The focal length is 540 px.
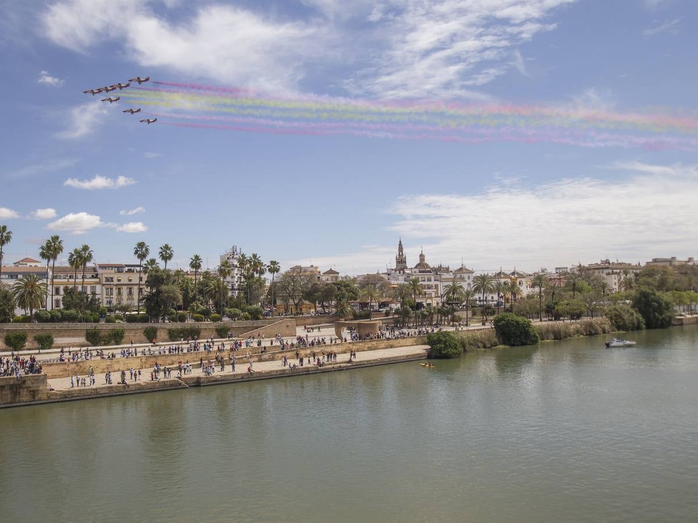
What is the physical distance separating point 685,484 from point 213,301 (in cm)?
6648

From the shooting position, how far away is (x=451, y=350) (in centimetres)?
5716

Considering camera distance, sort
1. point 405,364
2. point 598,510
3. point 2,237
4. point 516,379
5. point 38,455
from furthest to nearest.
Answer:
point 2,237 > point 405,364 > point 516,379 > point 38,455 > point 598,510

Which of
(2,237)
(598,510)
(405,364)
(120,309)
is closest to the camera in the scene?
(598,510)

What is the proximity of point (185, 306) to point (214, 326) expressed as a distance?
19.7 m

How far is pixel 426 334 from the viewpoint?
2487 inches

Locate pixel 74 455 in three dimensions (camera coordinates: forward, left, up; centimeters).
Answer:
(2758, 1387, -984)

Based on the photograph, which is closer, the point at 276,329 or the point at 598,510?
the point at 598,510

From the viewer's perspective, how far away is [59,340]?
51400 mm

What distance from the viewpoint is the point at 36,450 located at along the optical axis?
93.0 feet

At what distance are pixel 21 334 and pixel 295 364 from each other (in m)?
24.8

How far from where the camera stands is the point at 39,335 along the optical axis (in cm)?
5027

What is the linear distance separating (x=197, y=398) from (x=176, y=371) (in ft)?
24.8

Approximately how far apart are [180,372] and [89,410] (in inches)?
357

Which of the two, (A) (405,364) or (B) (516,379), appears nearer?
(B) (516,379)

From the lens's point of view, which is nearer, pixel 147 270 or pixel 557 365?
pixel 557 365

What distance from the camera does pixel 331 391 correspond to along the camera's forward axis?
4153cm

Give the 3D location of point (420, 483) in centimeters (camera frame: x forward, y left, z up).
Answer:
(2344, -313, -969)

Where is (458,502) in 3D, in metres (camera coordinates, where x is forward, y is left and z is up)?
(21.55, -4.40, -9.67)

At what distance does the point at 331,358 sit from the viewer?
51945mm

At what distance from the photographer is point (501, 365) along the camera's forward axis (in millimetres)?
51832

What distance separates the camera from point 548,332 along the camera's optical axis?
2763 inches

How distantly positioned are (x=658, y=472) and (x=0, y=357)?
1801 inches
